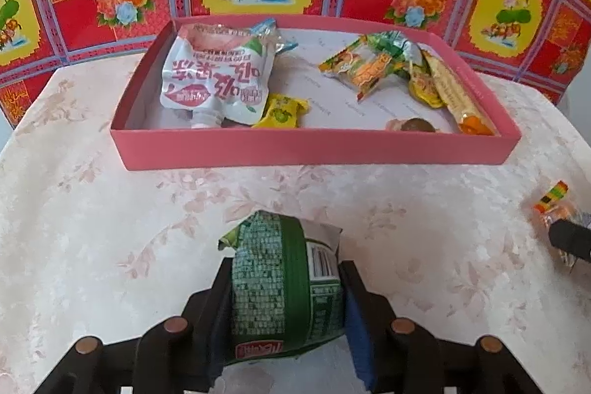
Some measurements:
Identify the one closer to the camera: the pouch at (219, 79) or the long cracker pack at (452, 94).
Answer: the pouch
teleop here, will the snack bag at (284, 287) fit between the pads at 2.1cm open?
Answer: no
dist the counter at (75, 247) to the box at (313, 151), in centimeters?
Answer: about 14.5cm
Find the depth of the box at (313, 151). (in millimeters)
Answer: about 170mm
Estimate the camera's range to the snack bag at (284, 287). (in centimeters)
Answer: about 9.6cm
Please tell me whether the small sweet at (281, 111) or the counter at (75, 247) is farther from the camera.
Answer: the small sweet
